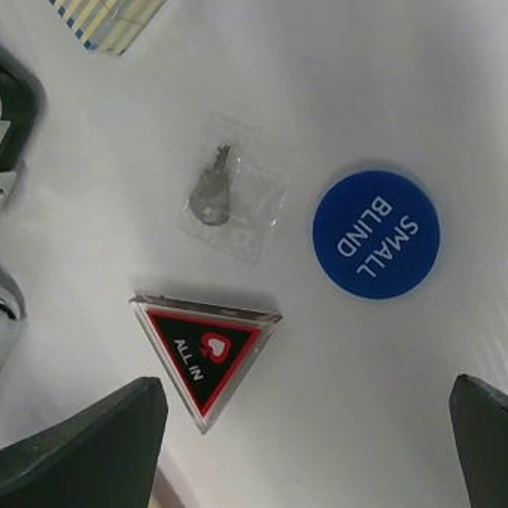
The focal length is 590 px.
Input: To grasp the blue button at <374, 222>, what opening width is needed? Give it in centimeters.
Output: 4.8 cm
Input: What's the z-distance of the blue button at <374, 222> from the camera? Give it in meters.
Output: 0.218 m
